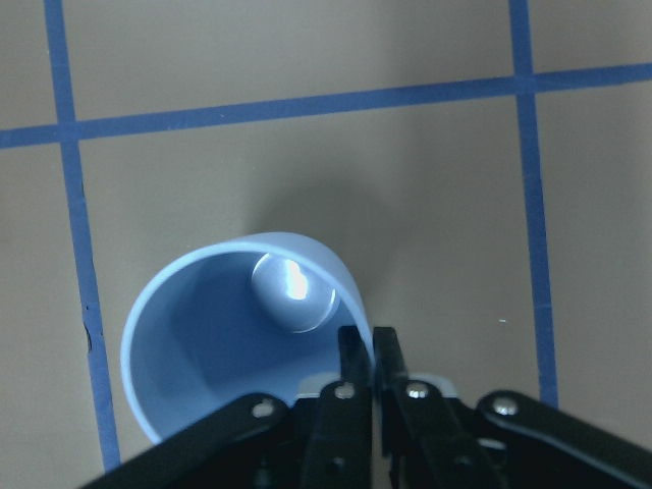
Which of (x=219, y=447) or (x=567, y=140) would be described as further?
(x=567, y=140)

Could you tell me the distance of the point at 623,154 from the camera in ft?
0.81

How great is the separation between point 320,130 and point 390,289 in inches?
3.59

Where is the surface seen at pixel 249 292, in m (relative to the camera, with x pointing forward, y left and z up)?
(0.237, 0.040, -0.023)

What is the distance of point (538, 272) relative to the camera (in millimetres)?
249

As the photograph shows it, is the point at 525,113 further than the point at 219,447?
Yes

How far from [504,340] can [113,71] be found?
0.821ft

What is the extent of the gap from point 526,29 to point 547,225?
0.10 meters

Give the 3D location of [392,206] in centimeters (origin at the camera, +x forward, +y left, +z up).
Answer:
(24.8, -3.4, 2.1)

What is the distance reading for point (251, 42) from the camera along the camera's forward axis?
0.814 ft

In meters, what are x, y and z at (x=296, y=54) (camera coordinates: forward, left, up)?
(0.248, 0.017, 0.101)

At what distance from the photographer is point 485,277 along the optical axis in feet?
0.82

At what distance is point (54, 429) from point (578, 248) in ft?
0.96

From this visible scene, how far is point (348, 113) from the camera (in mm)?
248

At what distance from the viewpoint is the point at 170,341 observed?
6.75 inches

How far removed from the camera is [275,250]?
15.7 cm

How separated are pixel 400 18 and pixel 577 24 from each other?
0.09 m

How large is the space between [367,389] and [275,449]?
0.080ft

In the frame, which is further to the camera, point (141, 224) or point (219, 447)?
point (141, 224)

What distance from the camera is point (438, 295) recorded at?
0.816 feet

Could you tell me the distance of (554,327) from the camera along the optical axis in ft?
0.82
